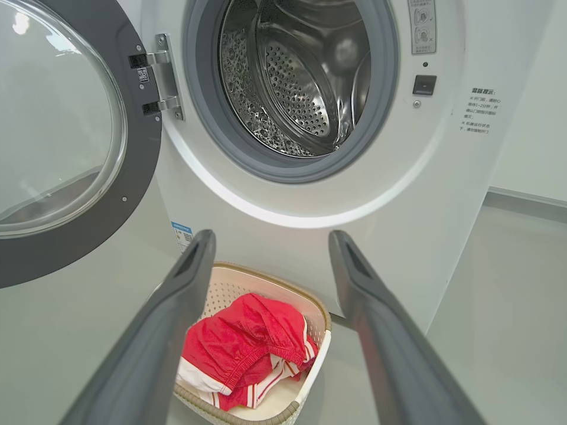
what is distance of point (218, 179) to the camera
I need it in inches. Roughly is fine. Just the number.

22

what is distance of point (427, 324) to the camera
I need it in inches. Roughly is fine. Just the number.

20

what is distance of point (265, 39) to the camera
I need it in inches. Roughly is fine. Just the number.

30

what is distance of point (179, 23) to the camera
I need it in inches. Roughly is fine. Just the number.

17

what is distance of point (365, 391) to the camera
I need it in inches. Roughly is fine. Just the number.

19

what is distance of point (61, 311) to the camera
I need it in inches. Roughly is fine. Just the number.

25

